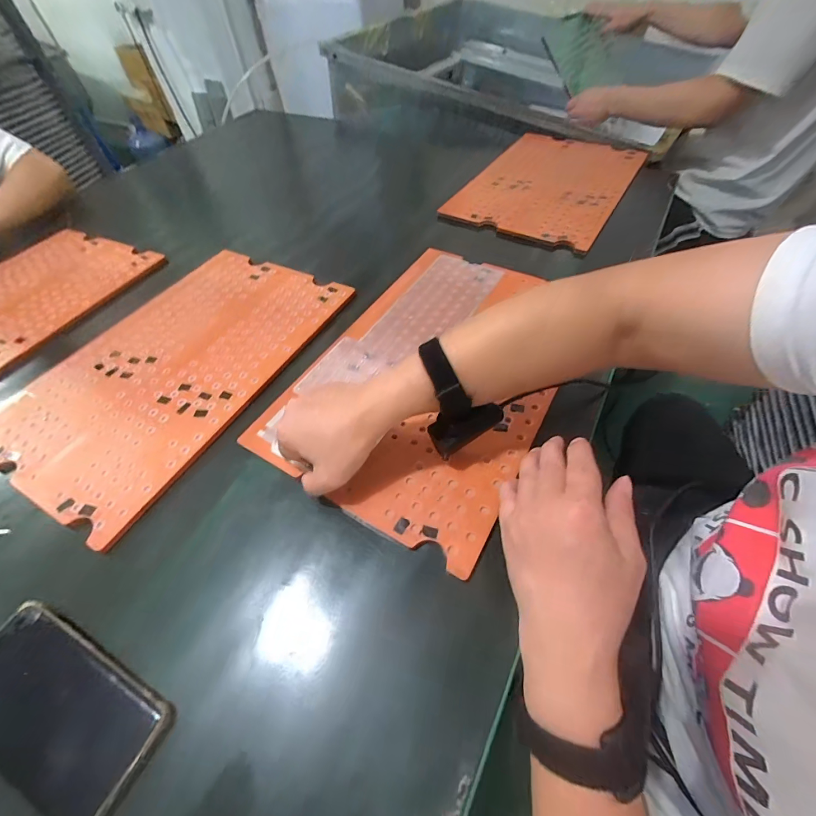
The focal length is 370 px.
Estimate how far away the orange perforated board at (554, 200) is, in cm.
71.4
